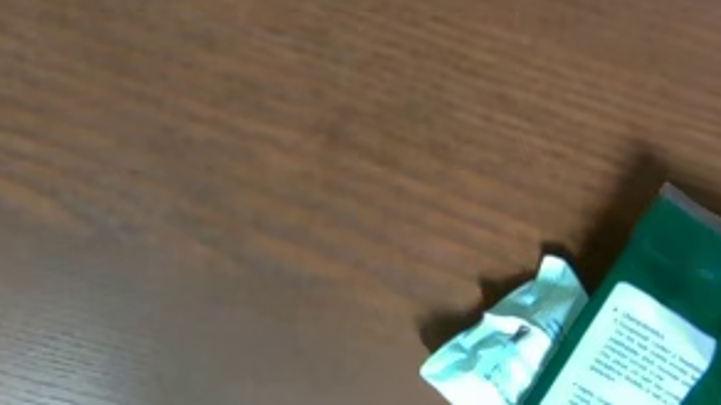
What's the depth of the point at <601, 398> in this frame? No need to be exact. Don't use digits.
three hundred fifty-eight millimetres
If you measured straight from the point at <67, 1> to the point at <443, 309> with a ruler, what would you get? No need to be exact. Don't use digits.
two hundred twenty-three millimetres
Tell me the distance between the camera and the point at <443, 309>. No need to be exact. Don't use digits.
three hundred eighty-nine millimetres
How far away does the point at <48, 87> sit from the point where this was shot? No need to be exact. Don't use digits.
three hundred fifty-one millimetres
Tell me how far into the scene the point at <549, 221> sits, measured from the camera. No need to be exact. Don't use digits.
three hundred ninety-eight millimetres
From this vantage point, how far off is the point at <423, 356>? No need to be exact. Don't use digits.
three hundred eighty-eight millimetres
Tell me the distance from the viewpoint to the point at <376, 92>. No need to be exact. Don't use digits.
three hundred eighty-one millimetres
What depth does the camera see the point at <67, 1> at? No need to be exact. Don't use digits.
three hundred fifty-three millimetres
